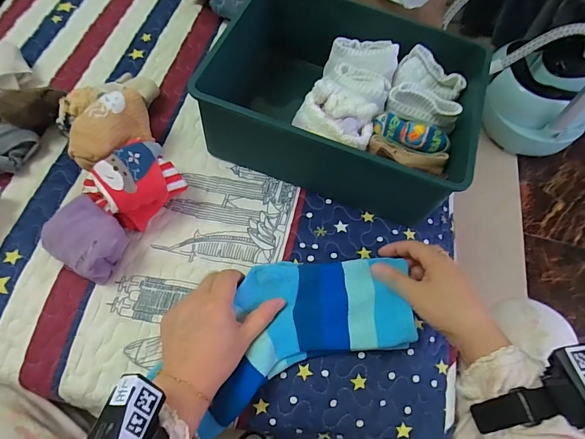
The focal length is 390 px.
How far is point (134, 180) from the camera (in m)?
0.394
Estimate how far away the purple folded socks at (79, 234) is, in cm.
40.2
